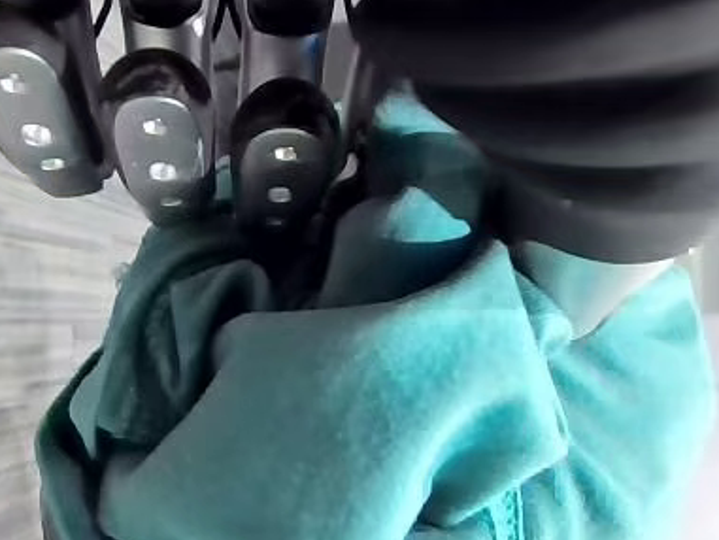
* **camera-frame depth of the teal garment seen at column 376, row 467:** 102 mm
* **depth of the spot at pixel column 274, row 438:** 106 mm
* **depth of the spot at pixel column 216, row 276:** 123 mm
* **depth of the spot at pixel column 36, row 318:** 925 mm
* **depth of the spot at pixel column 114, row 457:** 125 mm
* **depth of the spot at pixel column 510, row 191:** 93 mm
